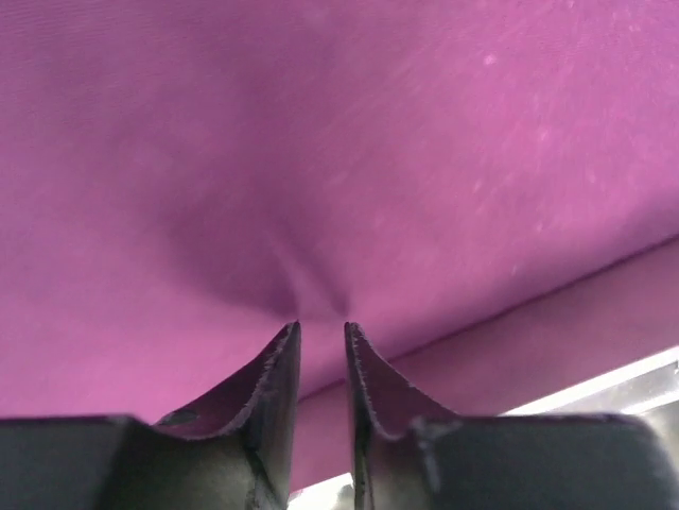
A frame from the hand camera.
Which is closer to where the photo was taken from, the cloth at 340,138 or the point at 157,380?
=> The cloth at 340,138
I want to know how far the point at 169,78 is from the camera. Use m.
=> 0.094 m
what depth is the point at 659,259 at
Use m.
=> 0.150 m
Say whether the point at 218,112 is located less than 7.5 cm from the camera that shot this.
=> Nope
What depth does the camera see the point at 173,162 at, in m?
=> 0.107 m
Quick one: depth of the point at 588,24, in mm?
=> 98 mm
